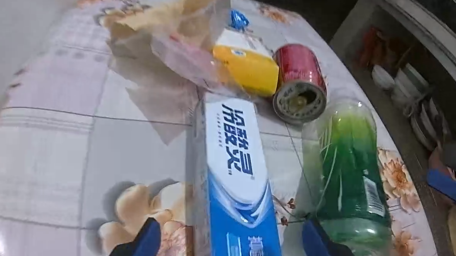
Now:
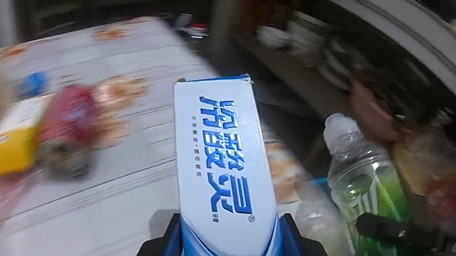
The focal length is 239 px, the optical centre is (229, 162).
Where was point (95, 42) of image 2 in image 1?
[265, 16]
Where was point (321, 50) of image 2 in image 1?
[417, 105]
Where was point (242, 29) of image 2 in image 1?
[357, 59]
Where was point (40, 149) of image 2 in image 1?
[287, 83]
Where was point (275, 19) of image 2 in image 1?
[385, 61]
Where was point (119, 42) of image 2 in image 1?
[288, 27]
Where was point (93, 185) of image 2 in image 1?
[306, 137]
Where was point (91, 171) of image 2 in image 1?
[306, 126]
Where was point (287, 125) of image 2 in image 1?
hidden
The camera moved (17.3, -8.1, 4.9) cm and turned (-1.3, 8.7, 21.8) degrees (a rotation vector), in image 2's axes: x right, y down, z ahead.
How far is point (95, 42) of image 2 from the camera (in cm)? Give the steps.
Match in image 1: (265, 16)
Lens distortion: too large to triangulate
Depth ≈ 41.8 cm
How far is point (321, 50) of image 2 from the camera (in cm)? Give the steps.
Match in image 1: (417, 105)
Lens distortion: too large to triangulate
Depth ≈ 78.6 cm
